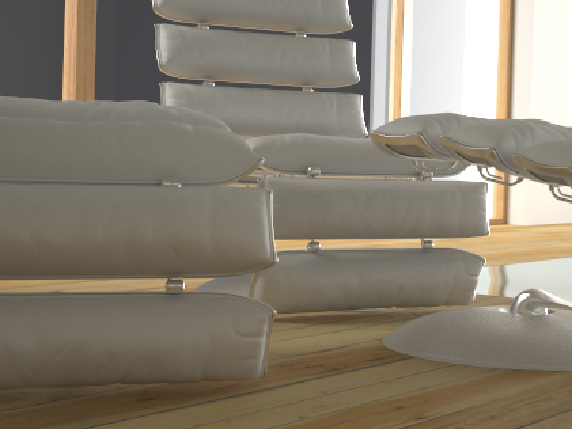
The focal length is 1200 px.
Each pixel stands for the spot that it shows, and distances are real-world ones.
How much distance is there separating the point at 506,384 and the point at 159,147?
650mm

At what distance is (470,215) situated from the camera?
266cm

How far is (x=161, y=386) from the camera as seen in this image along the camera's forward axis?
1.85 metres

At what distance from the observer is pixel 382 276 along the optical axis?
2.60m

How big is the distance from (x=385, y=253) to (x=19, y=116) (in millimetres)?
968

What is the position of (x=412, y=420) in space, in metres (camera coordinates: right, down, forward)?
(0.17, 0.28, 1.62)

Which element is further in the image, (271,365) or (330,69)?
(330,69)

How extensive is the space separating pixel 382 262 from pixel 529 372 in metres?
0.68

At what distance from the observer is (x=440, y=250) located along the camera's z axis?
2.71m

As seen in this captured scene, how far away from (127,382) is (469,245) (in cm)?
320

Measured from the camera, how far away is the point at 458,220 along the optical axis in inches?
104

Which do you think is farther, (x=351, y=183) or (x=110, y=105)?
(x=351, y=183)

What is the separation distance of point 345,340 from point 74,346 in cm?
72

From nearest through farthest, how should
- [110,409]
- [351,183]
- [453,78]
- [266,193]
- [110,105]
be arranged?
1. [110,409]
2. [266,193]
3. [110,105]
4. [351,183]
5. [453,78]

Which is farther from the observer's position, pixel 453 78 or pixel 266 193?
pixel 453 78

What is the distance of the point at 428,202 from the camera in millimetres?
2609

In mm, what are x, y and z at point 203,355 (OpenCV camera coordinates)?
(-116, 200, 1754)

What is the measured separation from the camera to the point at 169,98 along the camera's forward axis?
3039 mm

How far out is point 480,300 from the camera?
2966 millimetres

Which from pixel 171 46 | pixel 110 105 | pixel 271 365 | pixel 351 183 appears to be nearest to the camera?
pixel 271 365

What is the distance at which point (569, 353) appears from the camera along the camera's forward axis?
204 cm

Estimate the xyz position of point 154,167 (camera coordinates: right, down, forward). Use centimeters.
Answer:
(-19, -7, 184)

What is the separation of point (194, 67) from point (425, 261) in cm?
84
